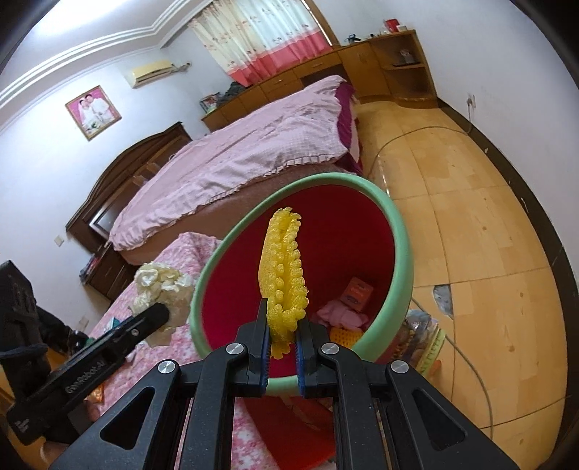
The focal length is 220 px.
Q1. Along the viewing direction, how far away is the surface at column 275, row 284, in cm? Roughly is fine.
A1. Looks like 10 centimeters.

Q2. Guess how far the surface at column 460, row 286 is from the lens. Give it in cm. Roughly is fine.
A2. Its depth is about 58 centimeters.

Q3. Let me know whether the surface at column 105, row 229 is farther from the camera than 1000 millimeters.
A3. Yes

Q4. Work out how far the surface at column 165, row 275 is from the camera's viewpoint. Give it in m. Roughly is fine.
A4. Roughly 0.17 meters.

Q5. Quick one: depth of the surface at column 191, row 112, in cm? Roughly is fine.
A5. I'd estimate 281 centimeters.

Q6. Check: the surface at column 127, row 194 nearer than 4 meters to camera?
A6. Yes

